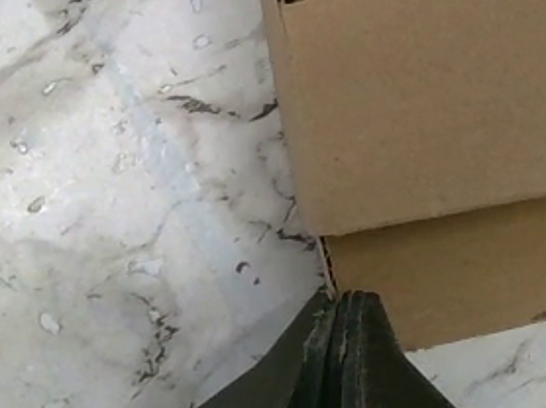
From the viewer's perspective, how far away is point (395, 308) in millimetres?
155

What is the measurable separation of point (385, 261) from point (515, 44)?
5.0 cm

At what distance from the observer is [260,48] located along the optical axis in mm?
161

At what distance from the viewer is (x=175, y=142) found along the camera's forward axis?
6.33 inches

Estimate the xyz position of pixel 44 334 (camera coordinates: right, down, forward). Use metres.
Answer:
(-0.045, 0.026, 0.162)

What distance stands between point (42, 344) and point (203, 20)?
7.3 cm

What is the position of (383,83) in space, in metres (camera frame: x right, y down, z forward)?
(0.019, -0.021, 0.132)

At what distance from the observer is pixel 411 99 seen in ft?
0.435

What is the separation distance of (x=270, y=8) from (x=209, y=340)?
0.228ft

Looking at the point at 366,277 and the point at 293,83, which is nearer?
the point at 293,83

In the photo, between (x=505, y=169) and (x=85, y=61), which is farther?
(x=85, y=61)

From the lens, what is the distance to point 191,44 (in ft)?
0.524

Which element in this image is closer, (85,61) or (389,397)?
(389,397)

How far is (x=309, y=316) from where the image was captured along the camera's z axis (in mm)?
126

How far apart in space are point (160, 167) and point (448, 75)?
0.062 metres

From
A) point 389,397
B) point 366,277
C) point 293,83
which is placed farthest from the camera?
point 366,277

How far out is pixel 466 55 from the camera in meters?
0.133

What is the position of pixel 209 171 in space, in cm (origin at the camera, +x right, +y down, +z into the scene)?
(-1.3, -0.7, 16.2)

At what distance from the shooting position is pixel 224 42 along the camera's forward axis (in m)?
0.160

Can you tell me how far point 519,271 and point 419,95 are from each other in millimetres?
49

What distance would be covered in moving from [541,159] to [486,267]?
1.23 inches

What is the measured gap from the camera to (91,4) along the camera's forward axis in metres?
0.158

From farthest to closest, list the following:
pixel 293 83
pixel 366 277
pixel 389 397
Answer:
1. pixel 366 277
2. pixel 293 83
3. pixel 389 397
